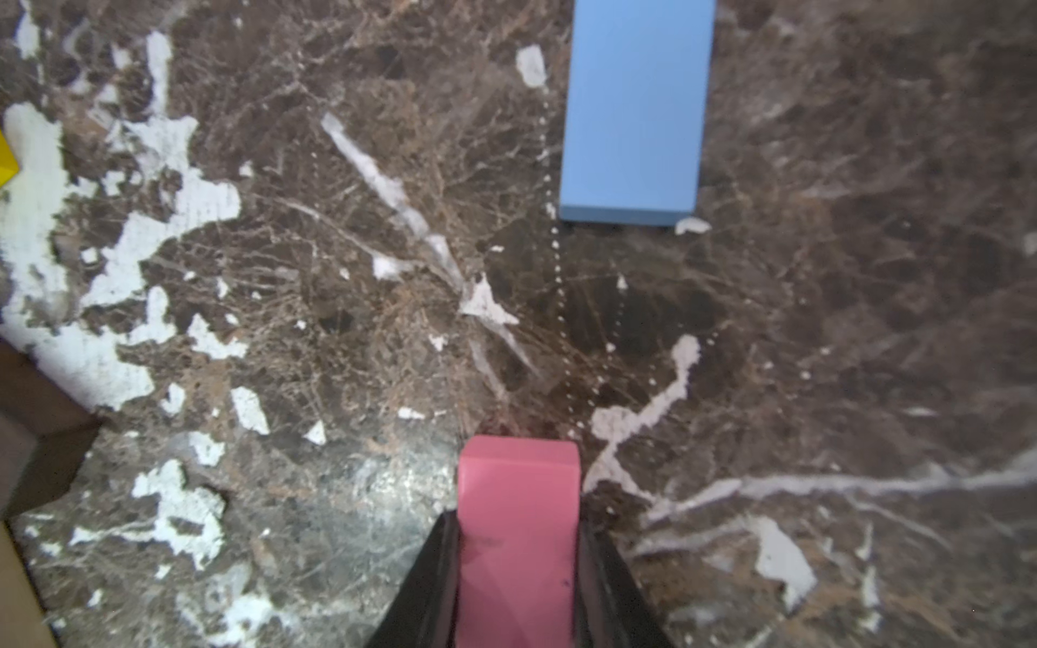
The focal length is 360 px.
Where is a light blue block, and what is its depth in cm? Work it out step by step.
Pixel: (634, 113)
Edges: (566, 105), (705, 116)
Apparent size = sqrt((705 - 566)^2 + (116 - 105)^2) = 139 px
True size: about 2.9 cm
Distance = focal length * true size / apparent size = 360 * 2.9 / 139 = 7.5 cm
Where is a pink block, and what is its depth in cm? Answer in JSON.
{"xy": [519, 494], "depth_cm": 8.5}
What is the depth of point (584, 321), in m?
0.096
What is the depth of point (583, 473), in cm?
9.8
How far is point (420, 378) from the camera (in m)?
0.102
